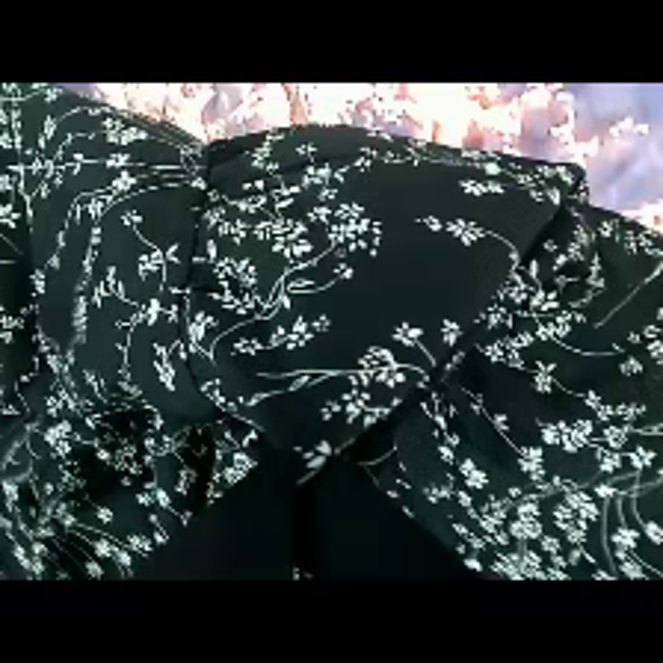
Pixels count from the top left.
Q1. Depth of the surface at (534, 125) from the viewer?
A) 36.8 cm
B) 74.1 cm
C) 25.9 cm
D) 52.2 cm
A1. C

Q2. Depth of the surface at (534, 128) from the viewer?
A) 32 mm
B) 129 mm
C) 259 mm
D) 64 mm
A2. C

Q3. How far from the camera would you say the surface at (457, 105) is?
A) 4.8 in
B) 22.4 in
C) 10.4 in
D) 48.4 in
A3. C

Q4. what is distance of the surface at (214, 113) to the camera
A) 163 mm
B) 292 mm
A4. B

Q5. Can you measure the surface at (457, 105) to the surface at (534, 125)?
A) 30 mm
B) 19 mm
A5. A

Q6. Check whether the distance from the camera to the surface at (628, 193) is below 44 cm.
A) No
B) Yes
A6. B

